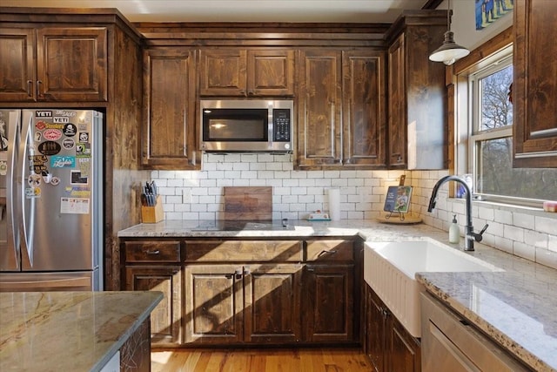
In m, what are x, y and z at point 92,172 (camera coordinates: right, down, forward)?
(-1.27, -0.09, 2.43)

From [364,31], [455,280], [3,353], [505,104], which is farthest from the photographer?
[364,31]

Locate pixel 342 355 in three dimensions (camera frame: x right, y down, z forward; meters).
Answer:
(0.47, 1.25, 2.62)

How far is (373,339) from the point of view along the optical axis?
2.28m

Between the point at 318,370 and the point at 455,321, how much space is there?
60.0 inches

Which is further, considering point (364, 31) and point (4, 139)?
point (364, 31)

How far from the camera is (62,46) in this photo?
2.55m

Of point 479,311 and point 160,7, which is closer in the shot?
point 479,311

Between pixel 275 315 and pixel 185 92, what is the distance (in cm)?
191

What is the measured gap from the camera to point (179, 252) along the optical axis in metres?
2.62

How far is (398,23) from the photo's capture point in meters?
2.64

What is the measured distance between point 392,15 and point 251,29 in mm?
1191

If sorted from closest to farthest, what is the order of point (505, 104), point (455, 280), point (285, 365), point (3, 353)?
point (3, 353), point (455, 280), point (505, 104), point (285, 365)

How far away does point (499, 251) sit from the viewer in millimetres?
1926

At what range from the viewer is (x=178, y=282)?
2621mm

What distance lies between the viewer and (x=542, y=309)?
42.9 inches

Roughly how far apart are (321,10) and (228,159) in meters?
1.48

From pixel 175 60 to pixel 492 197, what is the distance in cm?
255

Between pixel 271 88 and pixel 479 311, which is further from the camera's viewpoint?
pixel 271 88

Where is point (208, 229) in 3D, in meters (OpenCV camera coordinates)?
(-0.53, 0.33, 2.71)

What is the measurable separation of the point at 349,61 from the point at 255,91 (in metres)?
0.82

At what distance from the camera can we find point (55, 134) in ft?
7.87

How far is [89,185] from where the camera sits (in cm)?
242
